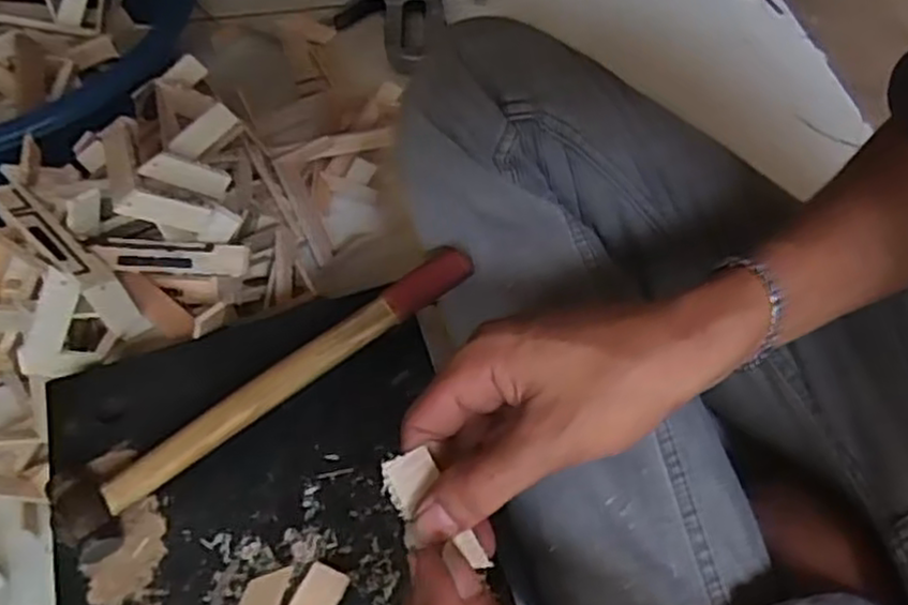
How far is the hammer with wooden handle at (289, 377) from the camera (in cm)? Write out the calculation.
Opposite edges: (57, 531), (473, 270)
True size ≈ 26.7 cm
Size in pixels = √((473 - 57)² + (531 - 270)²) = 491 px
Focal length ≈ 770 px
Depth = focal length × true size / size in pixels = 770 × 26.7 / 491 = 41.9 cm
